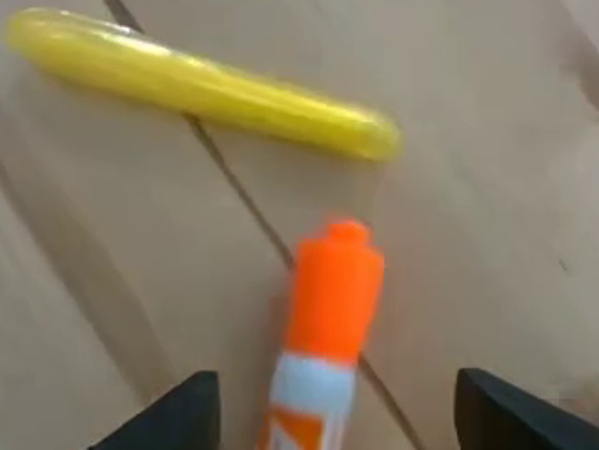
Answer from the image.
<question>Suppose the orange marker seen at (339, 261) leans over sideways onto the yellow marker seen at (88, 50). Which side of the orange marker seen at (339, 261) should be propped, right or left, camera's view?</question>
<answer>Left</answer>
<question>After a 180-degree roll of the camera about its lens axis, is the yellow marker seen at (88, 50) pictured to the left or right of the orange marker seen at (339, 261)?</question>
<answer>Right</answer>
